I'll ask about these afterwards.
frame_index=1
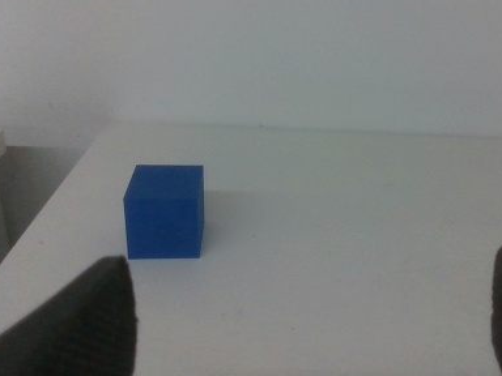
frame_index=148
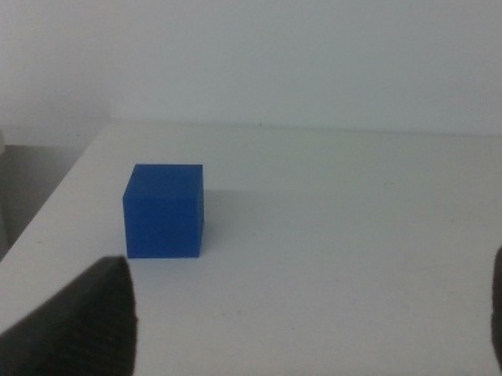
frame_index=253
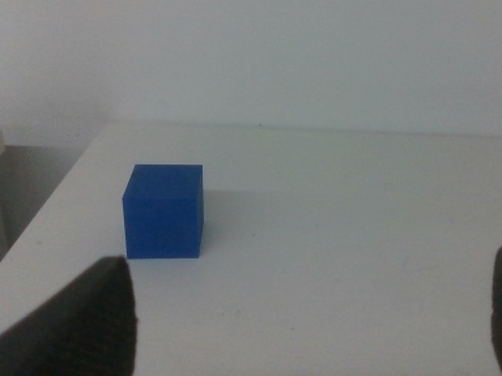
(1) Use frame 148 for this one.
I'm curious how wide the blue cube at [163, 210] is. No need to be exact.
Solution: about 6 cm
